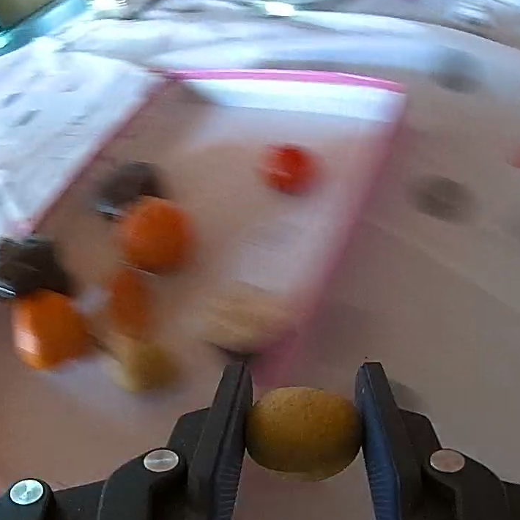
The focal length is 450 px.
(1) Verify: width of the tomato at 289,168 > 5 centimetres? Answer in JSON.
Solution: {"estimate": false}
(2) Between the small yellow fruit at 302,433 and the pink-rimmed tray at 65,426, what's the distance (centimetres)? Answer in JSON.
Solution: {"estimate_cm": 16.1}
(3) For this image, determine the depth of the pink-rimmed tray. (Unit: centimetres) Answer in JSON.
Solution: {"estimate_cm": 19.3}
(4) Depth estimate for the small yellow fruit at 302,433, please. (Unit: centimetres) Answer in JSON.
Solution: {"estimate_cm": 9.5}
